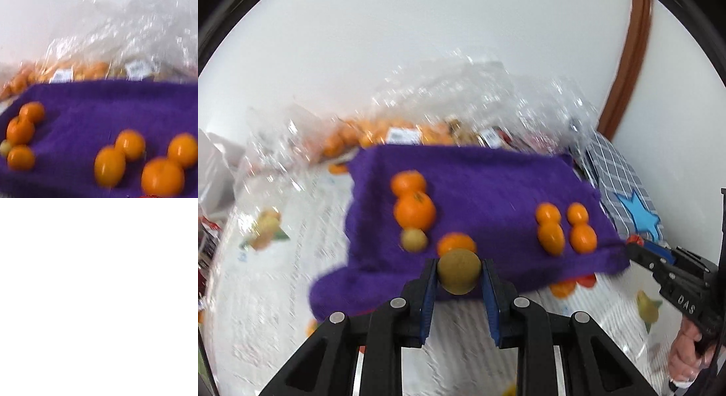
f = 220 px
Operator: what is distance of point 82,87 to the camera
Robot: 0.369 m
Operator: What is the distance between the camera and point 51,73?
Robot: 0.465 m
Operator: how far away is point 67,131 from the camera in this shot
Robot: 0.307 m
Operator: Is point 15,196 further away from the camera than point 120,45?
Robot: no
Operator: Distance between point 51,73 and point 67,131 please
Robot: 0.197 m
Operator: Depth to point 87,86, please.
Robot: 0.366 m
